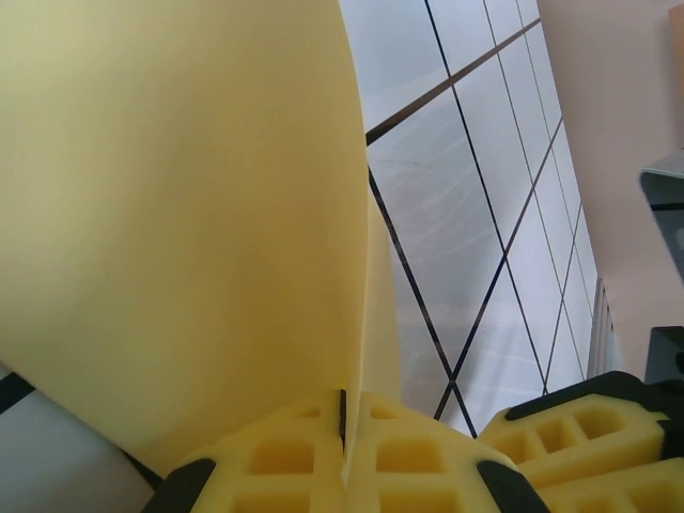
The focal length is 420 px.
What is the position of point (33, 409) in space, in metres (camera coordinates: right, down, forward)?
(-0.045, 0.022, 0.062)

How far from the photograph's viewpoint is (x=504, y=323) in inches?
8.99

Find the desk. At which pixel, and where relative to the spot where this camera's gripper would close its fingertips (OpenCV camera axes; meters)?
(460,214), offset (0.054, -0.055, 0.102)

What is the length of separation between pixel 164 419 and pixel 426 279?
0.111 m

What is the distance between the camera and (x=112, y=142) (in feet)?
0.238

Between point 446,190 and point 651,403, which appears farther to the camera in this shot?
point 446,190

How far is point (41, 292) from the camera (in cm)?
6.2

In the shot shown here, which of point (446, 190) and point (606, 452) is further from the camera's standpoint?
point (446, 190)

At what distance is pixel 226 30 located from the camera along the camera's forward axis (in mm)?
96

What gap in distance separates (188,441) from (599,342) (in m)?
0.504

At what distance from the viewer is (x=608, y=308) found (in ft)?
1.828

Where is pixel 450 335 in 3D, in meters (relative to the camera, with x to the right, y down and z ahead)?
(0.046, 0.031, 0.174)

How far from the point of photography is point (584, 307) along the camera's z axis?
1.381 feet

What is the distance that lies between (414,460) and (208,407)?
4.0 cm

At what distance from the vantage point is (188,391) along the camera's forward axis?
8.0 centimetres

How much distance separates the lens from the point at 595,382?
0.404ft

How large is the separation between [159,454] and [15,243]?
42mm

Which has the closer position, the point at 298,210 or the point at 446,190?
the point at 298,210
